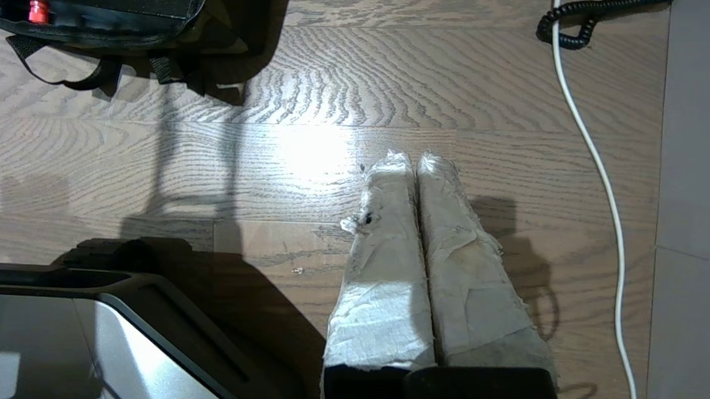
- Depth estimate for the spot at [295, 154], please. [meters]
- 0.578 m
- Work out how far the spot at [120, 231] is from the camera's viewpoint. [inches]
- 23.7 in
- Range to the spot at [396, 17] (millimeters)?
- 558 mm
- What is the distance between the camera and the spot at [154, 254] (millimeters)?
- 592 mm
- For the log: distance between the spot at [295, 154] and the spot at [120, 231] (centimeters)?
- 26.8 cm
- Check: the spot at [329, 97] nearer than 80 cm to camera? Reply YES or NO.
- YES
